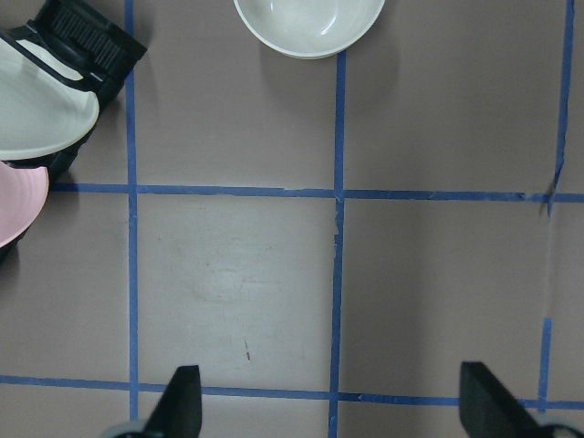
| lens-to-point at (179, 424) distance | 12.0 centimeters. |
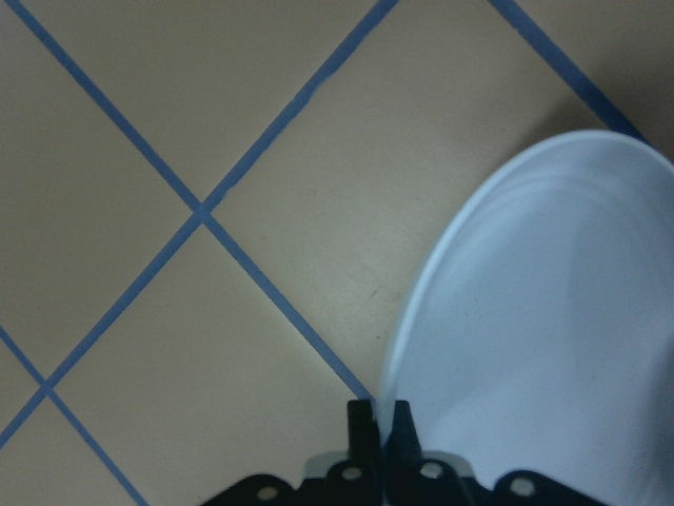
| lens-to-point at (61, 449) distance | 44.3 centimeters. |
